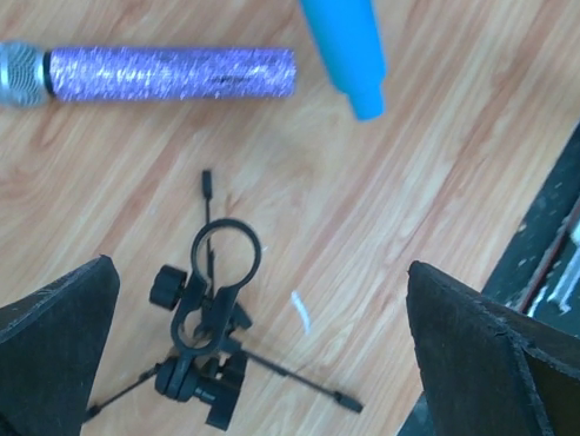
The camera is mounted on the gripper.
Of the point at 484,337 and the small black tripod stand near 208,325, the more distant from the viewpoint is the small black tripod stand near 208,325.
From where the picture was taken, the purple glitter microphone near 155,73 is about 376 mm away.
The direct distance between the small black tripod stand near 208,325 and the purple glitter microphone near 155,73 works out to 190 mm.
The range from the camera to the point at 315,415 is 389 mm.
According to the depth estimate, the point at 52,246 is 390 mm from the camera.
